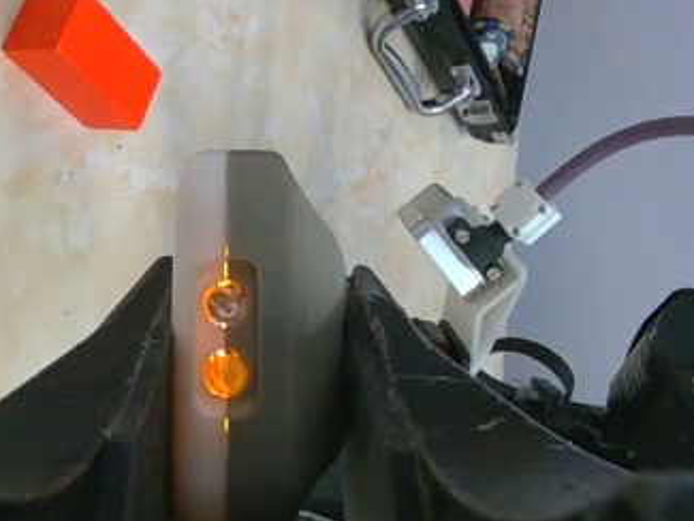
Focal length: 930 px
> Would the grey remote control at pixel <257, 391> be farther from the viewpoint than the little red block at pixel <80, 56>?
no
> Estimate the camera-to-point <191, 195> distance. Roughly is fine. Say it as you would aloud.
eleven centimetres
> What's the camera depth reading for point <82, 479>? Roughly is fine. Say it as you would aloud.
seven centimetres
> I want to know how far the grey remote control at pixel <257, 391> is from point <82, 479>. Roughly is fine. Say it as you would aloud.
four centimetres
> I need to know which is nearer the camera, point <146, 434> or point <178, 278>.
point <146, 434>
